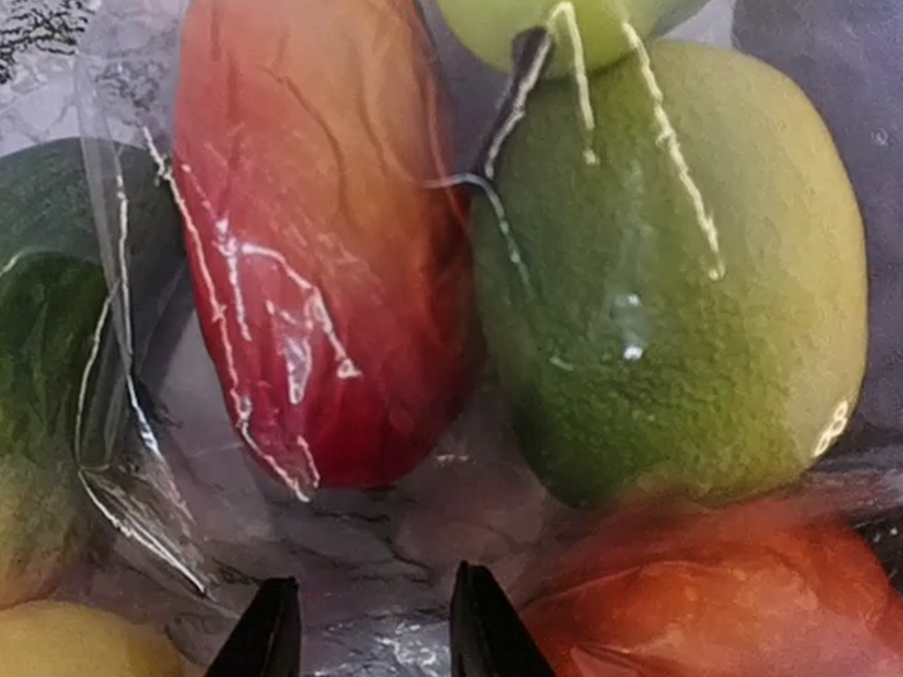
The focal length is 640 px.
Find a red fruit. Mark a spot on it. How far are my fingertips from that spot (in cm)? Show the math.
Where the fingertips would meet: at (374, 598), depth ≈ 9.4 cm
Red fruit: at (321, 193), depth ≈ 9.1 cm
Ahead = object depth - fingertip depth = 9.1 - 9.4 = -0.3 cm
Right of the fingertips ≈ -0.8 cm
Down from the fingertips ≈ -6.3 cm
Distance = √(ahead² + right² + down²) = √((-0.3)² + (-0.8)² + (-6.3)²) = 6.4 cm
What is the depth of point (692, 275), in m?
0.068
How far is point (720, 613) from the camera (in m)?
0.066
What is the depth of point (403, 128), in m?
0.092
